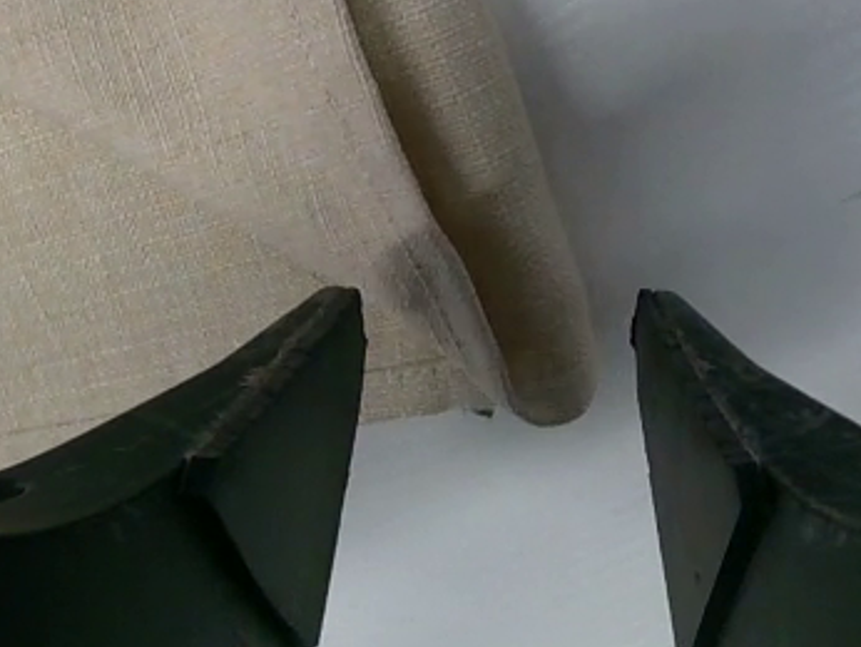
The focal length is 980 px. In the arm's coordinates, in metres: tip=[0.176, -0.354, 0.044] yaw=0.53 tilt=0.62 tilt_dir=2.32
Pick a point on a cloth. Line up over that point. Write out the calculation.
Cloth: pixel (120, 58)
Spot straight below the gripper: (522, 255)
Offset right in the image ≈ -0.073 m
Offset up in the image ≈ 0.034 m
Image right, in the arm's axes = (cos(yaw), sin(yaw)) = (cos(0.53), sin(0.53)) = (0.863, 0.506)
Image up, in the arm's axes = (-sin(yaw), cos(yaw)) = (-0.506, 0.863)
Move = offset right × image right + offset up × image up = -0.073 × (0.863, 0.506) + 0.034 × (-0.506, 0.863) = (-0.080, -0.008) m
Target = tip + move = (0.176, -0.354) + (-0.080, -0.008) = (0.096, -0.362) m
Distance to move = √((-0.080)² + (-0.008)²) = 0.080 m
Lined up to begin with (within 0.02 m)? 0.080 ≥ 0.02, so no
